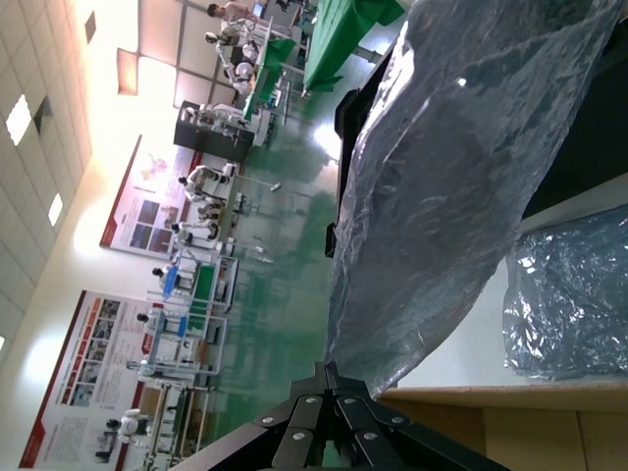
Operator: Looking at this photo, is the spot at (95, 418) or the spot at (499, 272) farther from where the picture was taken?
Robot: spot at (95, 418)
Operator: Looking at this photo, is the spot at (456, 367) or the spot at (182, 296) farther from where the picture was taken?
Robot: spot at (182, 296)
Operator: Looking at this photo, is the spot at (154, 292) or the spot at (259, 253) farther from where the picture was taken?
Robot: spot at (154, 292)
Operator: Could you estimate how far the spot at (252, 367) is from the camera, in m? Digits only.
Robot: 4.47
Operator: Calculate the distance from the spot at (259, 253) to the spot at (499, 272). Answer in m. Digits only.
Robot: 5.22
